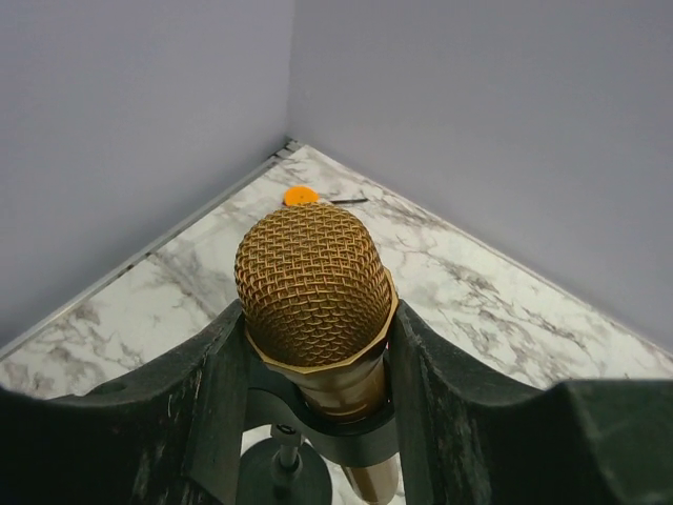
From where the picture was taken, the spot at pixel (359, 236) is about 11.1 cm away.
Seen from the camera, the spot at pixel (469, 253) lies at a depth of 68.9 cm.
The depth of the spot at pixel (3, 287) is 47.4 cm.
